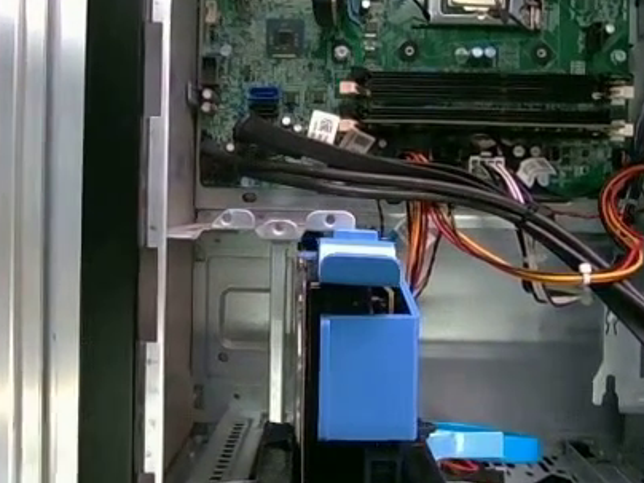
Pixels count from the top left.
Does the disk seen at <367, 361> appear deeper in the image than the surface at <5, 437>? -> nope
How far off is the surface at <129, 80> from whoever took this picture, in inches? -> 8.0 inches
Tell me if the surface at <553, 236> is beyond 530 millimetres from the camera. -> nope
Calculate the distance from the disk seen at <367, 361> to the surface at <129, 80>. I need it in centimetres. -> 12.9 centimetres
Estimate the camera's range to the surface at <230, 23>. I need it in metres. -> 0.353 metres
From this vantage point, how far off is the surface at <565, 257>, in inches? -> 11.4 inches
